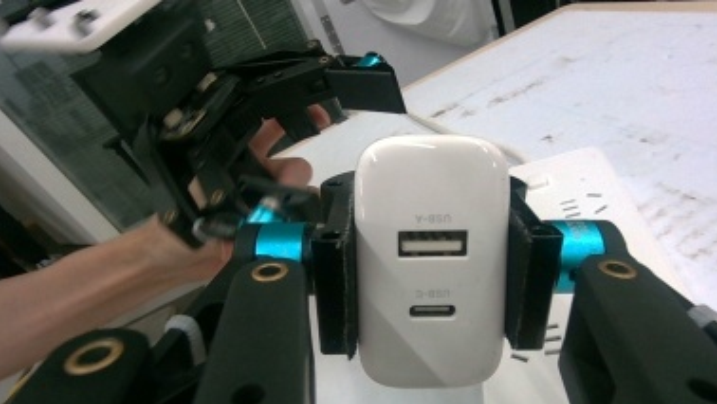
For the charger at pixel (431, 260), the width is 3.3 centimeters.
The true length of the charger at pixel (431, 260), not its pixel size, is 5.8 centimeters.
